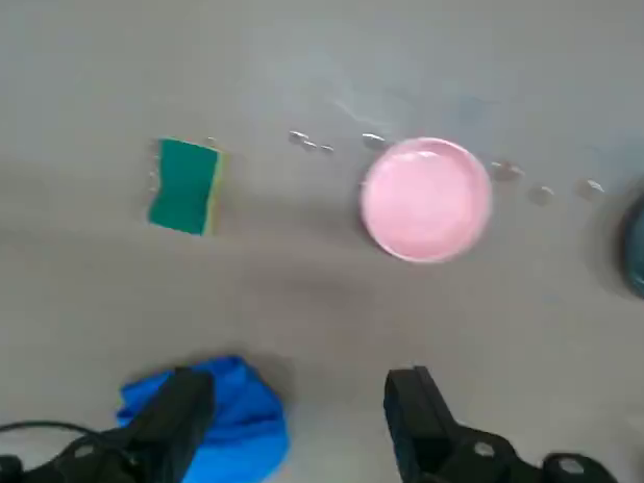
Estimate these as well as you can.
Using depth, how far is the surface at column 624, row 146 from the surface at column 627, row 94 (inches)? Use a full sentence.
The real-world distance between the surface at column 624, row 146 and the surface at column 627, row 94 is approximately 2.3 inches.
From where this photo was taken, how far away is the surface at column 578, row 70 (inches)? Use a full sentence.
The surface at column 578, row 70 is at a depth of 17.5 inches.
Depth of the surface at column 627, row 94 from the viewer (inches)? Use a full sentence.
The surface at column 627, row 94 has a depth from the camera of 17.7 inches.
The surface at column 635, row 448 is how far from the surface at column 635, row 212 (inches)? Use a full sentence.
The Euclidean distance from the surface at column 635, row 212 to the surface at column 635, row 448 measures 13.7 inches.
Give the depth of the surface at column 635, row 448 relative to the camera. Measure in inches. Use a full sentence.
The z-distance from the camera to the surface at column 635, row 448 is 22.1 inches.
